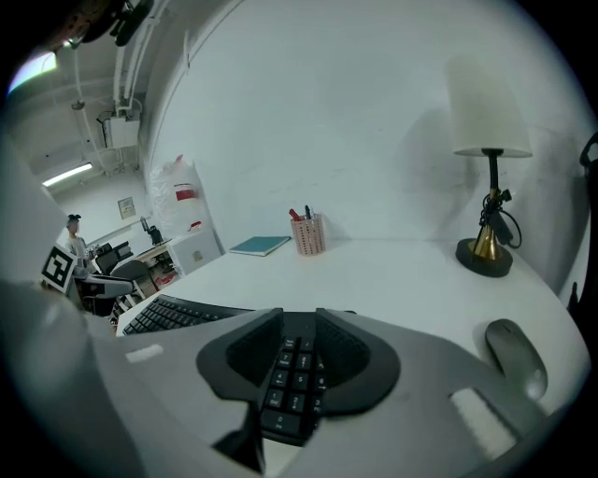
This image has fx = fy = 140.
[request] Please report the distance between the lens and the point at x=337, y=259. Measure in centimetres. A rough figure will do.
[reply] 33 cm
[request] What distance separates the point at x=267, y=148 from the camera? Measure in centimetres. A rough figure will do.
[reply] 46 cm
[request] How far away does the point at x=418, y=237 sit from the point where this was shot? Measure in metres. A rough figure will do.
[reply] 0.31 m
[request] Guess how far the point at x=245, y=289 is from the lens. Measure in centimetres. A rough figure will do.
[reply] 29 cm
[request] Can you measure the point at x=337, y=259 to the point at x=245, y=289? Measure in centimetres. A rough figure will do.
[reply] 23 cm
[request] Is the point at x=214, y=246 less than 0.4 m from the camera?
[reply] no
